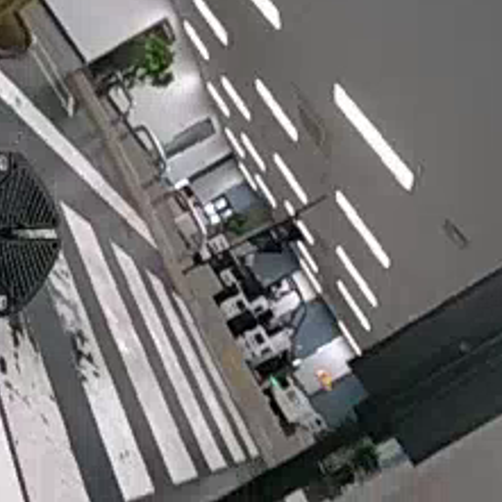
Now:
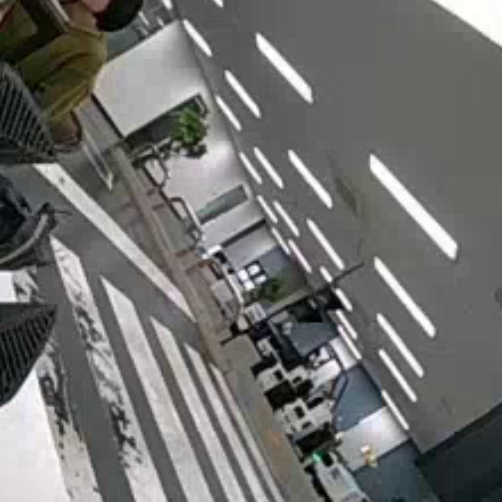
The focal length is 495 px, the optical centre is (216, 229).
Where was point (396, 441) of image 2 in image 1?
[349, 367]
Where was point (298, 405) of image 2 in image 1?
[258, 332]
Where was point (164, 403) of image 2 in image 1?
[124, 324]
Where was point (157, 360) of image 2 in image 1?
[117, 283]
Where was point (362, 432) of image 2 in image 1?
[319, 360]
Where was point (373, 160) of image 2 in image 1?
[339, 92]
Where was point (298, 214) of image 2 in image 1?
[265, 148]
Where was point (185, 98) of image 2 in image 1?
[151, 23]
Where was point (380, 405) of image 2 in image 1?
[336, 334]
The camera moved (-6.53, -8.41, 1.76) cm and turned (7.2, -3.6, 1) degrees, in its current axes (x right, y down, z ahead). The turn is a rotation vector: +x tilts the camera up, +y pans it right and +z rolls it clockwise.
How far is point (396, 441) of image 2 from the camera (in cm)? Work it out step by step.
In image 1: (349, 367)
Lens distortion: small
Corrected for the turn = (349, 367) rotated by (-7.2, 3.6, -1) degrees = (393, 438)
Parallax in x = 393 - 396 = -3 px, too small to triangulate
Depth by eye ≈ 1094.5 cm
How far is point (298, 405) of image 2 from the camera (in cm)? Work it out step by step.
In image 1: (258, 332)
Lens distortion: small
Corrected for the turn = (258, 332) rotated by (-7.2, 3.6, -1) degrees = (294, 399)
Parallax in y = 399 - 405 = -6 px, too small to triangulate
Depth by eye ≈ 905.7 cm
